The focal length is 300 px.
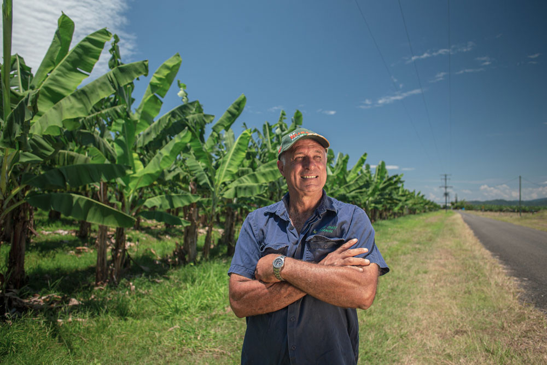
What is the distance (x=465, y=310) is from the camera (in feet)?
14.7

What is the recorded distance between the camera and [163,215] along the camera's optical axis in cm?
629

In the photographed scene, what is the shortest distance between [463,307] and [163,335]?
14.4 feet

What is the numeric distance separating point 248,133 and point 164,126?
196 cm

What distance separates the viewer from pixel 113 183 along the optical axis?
6.45m

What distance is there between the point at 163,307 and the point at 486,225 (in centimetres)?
2748

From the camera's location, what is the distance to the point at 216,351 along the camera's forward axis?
3.55 metres

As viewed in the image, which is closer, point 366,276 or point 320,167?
point 366,276

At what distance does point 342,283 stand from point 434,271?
6.63 meters

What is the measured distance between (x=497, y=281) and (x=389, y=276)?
74.6 inches

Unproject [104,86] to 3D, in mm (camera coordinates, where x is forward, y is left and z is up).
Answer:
(4637, 2620, 1490)

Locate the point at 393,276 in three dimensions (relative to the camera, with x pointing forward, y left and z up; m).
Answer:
(6.46, -2.58, -2.03)

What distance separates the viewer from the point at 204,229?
968cm

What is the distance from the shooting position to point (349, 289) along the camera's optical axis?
149 centimetres

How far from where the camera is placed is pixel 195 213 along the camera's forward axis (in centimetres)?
765

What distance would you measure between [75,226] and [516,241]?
1684 centimetres

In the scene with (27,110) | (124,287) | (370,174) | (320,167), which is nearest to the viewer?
(320,167)

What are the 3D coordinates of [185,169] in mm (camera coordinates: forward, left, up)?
(10680, 3149, 468)

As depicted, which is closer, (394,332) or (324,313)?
(324,313)

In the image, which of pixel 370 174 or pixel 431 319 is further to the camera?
pixel 370 174

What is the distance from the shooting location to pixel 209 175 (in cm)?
829

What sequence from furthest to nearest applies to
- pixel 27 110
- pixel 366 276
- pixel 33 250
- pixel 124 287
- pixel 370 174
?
pixel 370 174 → pixel 33 250 → pixel 124 287 → pixel 27 110 → pixel 366 276

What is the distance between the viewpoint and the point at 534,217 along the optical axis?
32.9 metres
